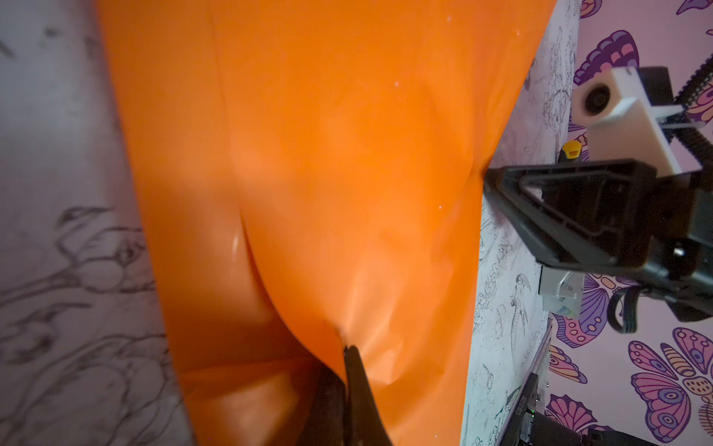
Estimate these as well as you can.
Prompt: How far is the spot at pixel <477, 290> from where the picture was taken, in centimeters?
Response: Approximately 20.3 centimeters.

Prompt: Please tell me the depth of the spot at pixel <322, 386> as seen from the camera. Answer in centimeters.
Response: Maybe 7.2 centimeters.

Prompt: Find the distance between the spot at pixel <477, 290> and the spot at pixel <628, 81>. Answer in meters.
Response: Roughly 0.173 meters in a straight line.

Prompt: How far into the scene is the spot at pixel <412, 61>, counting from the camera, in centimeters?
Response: 9.4 centimeters.

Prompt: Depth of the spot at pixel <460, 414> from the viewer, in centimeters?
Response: Somewhere near 19.3 centimeters.

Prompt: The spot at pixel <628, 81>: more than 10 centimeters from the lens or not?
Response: Yep

